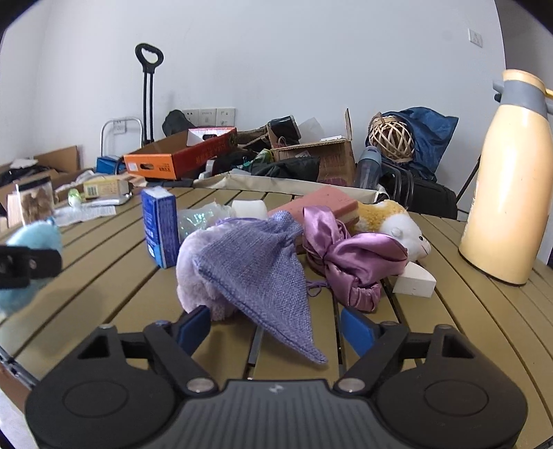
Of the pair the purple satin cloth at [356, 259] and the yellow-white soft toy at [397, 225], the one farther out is the yellow-white soft toy.
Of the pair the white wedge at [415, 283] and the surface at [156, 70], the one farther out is the surface at [156, 70].
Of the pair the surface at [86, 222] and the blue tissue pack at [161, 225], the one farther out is the surface at [86, 222].
